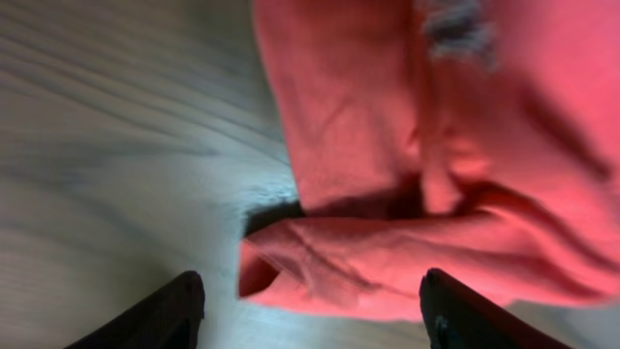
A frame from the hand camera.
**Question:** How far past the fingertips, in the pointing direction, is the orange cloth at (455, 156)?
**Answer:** 5.6 centimeters

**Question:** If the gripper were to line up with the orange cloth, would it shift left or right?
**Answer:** right

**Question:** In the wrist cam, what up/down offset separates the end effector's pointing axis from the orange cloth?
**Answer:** 1.9 centimeters up

